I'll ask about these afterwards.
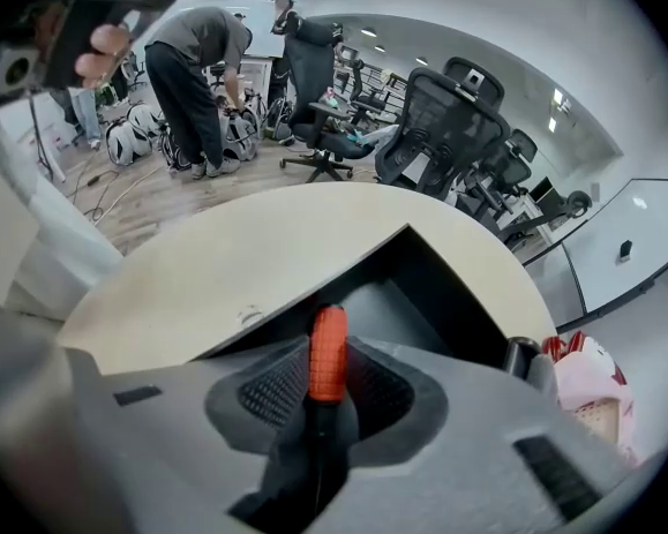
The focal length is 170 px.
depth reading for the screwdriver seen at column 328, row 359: 10.7 cm
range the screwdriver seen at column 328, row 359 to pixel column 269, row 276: 7.3 cm
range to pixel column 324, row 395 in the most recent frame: 10.2 cm
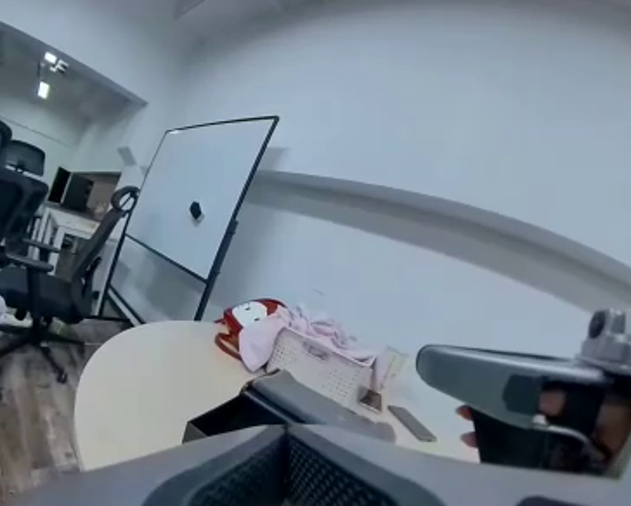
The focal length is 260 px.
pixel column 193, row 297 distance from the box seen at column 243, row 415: 135.3 cm
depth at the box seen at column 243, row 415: 35.8 cm
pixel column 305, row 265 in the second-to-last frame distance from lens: 14.1 cm
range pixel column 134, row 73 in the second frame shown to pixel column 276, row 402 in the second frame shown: 312.6 cm
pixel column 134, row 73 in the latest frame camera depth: 201.2 cm
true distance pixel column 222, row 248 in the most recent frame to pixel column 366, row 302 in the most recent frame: 68.9 cm
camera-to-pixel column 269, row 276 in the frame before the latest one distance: 12.7 cm
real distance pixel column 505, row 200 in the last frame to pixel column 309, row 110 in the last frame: 104.2 cm
